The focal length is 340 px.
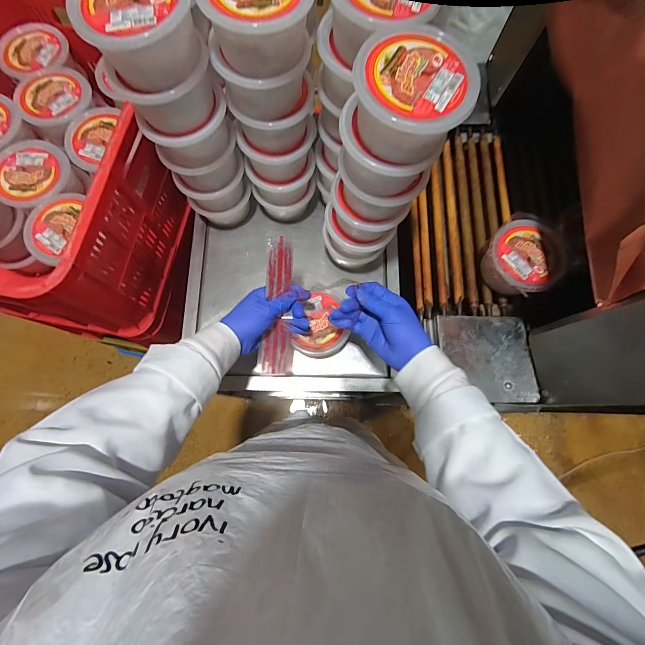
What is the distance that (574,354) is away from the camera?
1.636 ft

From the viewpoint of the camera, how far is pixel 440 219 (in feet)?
2.041

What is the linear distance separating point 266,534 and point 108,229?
52.4 centimetres

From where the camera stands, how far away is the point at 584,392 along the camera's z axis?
1.654ft

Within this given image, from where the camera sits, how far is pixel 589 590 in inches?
9.07

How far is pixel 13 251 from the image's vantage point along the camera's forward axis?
662 mm

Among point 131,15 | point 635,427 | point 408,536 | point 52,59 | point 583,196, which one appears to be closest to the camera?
point 408,536

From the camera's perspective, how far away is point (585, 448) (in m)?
1.378

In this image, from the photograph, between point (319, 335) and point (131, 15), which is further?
point (319, 335)

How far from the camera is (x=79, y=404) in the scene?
0.353 metres

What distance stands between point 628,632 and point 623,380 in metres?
0.340

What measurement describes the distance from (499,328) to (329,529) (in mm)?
490

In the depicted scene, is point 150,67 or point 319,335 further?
point 319,335

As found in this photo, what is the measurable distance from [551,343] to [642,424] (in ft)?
4.580

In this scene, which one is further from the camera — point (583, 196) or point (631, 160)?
point (583, 196)

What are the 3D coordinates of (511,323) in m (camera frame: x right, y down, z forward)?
(0.318, 0.001, 0.569)

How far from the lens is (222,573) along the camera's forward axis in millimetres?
138

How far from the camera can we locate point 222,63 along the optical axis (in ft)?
1.277

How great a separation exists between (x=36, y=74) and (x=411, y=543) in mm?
844

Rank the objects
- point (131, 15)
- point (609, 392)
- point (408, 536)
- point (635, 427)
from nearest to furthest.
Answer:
point (408, 536) → point (131, 15) → point (609, 392) → point (635, 427)

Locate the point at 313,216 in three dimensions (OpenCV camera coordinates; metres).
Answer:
(-0.018, -0.221, 0.703)

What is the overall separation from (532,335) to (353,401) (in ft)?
2.825

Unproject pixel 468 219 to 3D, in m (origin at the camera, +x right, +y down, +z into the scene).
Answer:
(0.268, -0.190, 0.623)
